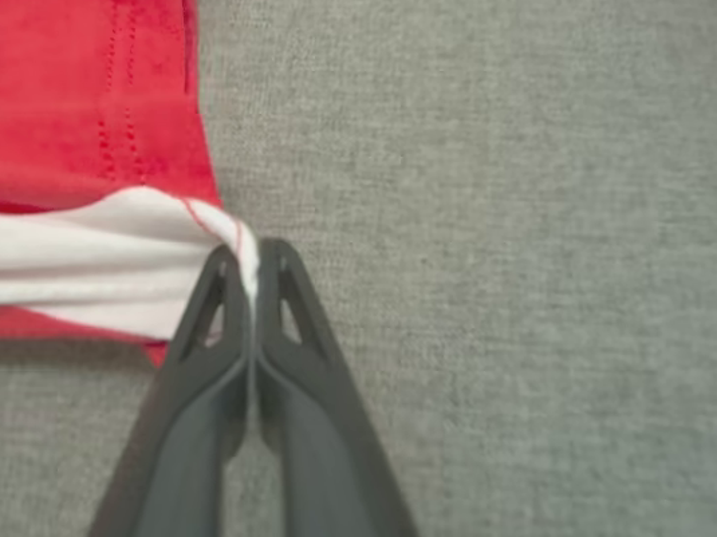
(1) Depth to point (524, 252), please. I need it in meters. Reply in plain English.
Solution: That's 0.134 m.
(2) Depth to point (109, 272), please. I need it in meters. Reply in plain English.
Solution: That's 0.107 m.
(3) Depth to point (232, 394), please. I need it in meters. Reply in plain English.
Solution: That's 0.077 m.
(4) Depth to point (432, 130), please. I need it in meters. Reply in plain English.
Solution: That's 0.147 m.
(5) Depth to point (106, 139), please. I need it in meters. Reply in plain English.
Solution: That's 0.129 m.
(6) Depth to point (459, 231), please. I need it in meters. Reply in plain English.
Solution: That's 0.136 m.
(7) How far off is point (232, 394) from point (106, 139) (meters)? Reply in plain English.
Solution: Around 0.076 m, point to point.
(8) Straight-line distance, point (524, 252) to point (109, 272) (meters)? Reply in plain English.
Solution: approx 0.077 m
